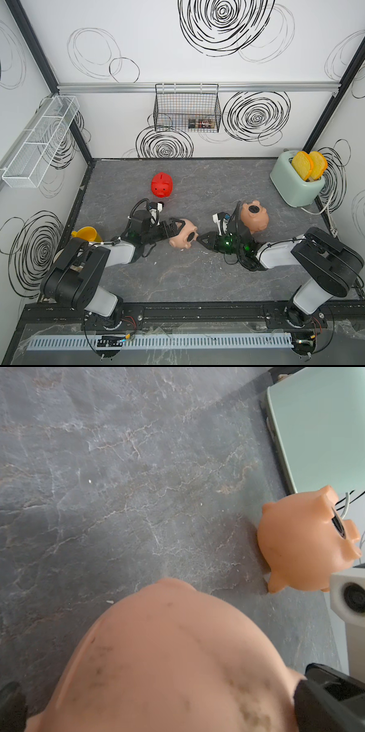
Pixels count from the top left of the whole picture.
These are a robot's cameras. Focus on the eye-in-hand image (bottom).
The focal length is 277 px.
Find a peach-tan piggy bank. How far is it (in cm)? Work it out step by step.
Position in the image: (303, 544)
Edges: (299, 493), (320, 589)
Apparent span = sqrt((320 - 299)^2 + (589 - 493)^2) = 98 px
True span ≈ 11.0 cm
Depth = focal length * true span / apparent span = 277 * 11.0 / 98 = 31.1 cm
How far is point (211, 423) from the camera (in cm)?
34.4
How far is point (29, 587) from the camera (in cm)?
13.4
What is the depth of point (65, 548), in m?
0.153
